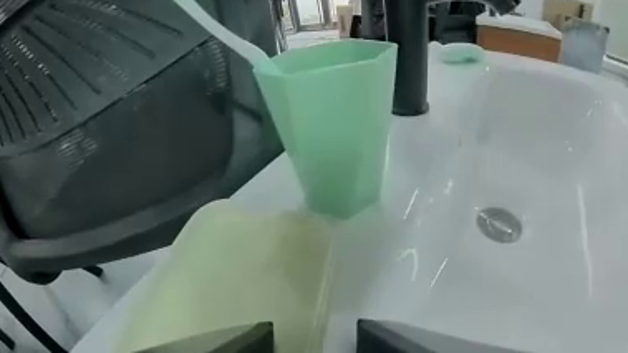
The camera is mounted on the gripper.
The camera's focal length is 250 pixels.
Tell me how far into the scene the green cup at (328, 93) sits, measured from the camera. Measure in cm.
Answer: 10.1 cm.
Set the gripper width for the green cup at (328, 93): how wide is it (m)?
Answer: 0.057 m.
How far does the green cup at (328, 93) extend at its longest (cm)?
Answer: 10.1 cm.
